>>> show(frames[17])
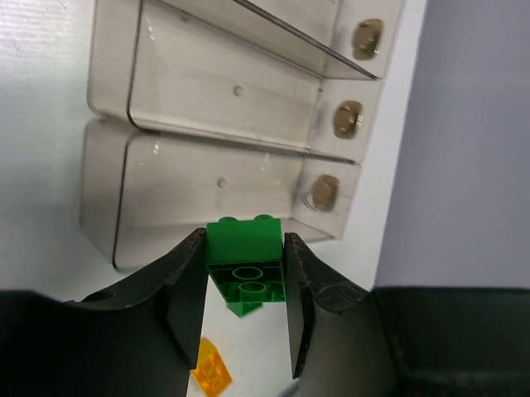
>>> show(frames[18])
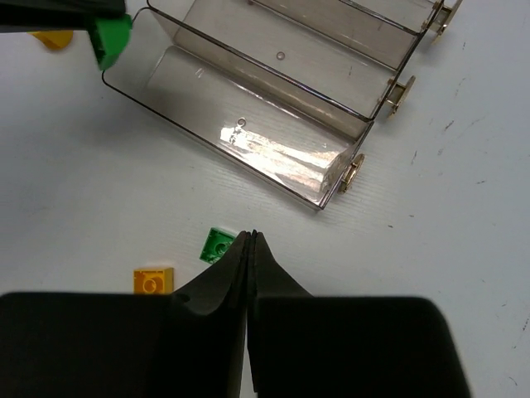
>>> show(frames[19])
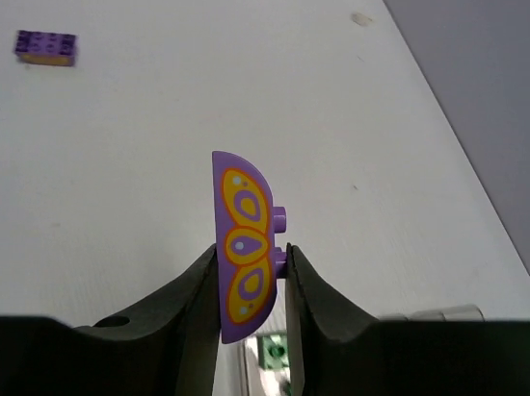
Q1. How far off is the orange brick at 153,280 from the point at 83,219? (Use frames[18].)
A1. Around 10.9 cm.

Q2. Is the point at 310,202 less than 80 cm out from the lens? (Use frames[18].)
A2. yes

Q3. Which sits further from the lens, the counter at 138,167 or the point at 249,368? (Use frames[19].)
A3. The counter at 138,167 sits farther back.

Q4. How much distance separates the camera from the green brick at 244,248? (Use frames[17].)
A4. That's 13.6 cm.

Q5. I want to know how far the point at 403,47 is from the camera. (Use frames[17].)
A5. It's roughly 43.8 cm from the lens.

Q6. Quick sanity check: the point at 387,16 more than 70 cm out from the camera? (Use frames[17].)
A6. no

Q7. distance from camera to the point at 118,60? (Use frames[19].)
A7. Maybe 46.7 cm.

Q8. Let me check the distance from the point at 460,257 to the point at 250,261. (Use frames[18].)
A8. Looks like 26.5 cm.

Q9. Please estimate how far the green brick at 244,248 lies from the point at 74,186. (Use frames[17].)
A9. approx 13.2 cm

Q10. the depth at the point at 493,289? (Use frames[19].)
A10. It's about 43.0 cm away.

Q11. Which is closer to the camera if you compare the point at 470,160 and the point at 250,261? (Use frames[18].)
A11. The point at 250,261, by the look of it.

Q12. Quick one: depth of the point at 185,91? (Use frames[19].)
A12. Maybe 46.5 cm.

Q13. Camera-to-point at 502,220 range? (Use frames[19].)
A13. I'd estimate 46.8 cm.

